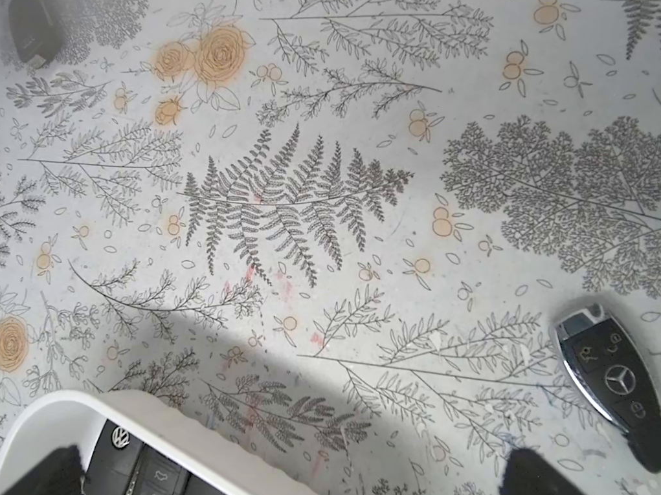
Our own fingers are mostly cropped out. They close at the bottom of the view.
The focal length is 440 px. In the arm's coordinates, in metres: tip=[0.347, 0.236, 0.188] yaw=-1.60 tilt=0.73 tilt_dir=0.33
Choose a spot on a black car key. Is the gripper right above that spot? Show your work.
Black car key: pixel (606, 365)
Going straight down, the gripper lands at: (381, 381)
Gap right in the picture ≈ 0.111 m
Gap up in the picture ≈ 0.013 m
Picture right, in the arm's axes = (cos(yaw), sin(yaw)) = (cos(-1.60), sin(-1.60)) = (-0.029, -1.000)
Picture up, in the arm's axes = (-sin(yaw), cos(yaw)) = (1.000, -0.029)
Move = gap right × picture right + gap up × picture up = 0.111 × (-0.029, -1.000) + 0.013 × (1.000, -0.029) = (0.010, -0.111) m
Goal = tip + move = (0.347, 0.236) + (0.010, -0.111) = (0.357, 0.125) m
Length of the move = √(0.010² + (-0.111)²) = 0.111 m
Lined up (within 0.02 m)? 0.111 ≥ 0.02, so no
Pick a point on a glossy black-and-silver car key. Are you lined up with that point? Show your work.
Glossy black-and-silver car key: pixel (110, 471)
Going straight down, the gripper lands at: (381, 381)
Gap right in the picture ≈ -0.171 m
Gap up in the picture ≈ -0.056 m
Picture right, in the arm's axes = (cos(yaw), sin(yaw)) = (cos(-1.60), sin(-1.60)) = (-0.029, -1.000)
Picture up, in the arm's axes = (-sin(yaw), cos(yaw)) = (1.000, -0.029)
Move = gap right × picture right + gap up × picture up = -0.171 × (-0.029, -1.000) + (-0.056) × (1.000, -0.029) = (-0.051, 0.173) m
Goal = tip + move = (0.347, 0.236) + (-0.051, 0.173) = (0.296, 0.409) m
Length of the move = √((-0.051)² + 0.173²) = 0.180 m
Lined up (within 0.02 m)? 0.180 ≥ 0.02, so no
